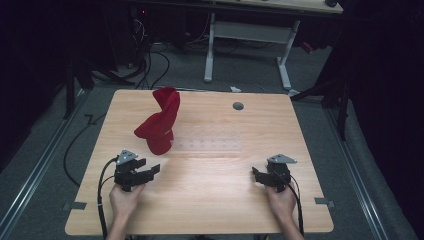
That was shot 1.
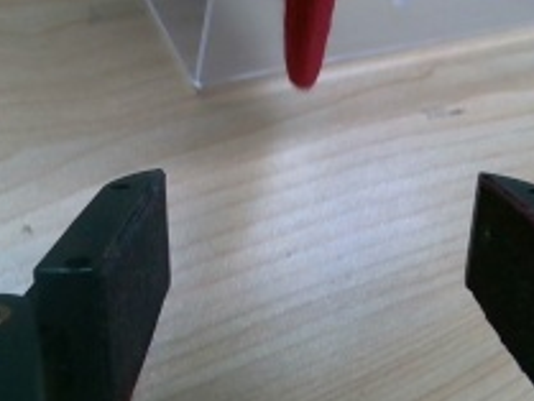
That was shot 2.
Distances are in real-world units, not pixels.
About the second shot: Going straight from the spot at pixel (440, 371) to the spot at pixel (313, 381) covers 3.7cm.
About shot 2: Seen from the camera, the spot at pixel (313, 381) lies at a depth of 14.0cm.
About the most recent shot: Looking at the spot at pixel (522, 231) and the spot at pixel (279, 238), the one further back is the spot at pixel (279, 238).
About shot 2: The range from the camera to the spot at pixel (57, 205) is 15.0cm.
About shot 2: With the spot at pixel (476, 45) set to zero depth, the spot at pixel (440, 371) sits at -8.6cm.
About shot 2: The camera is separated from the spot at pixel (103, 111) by 17.1cm.
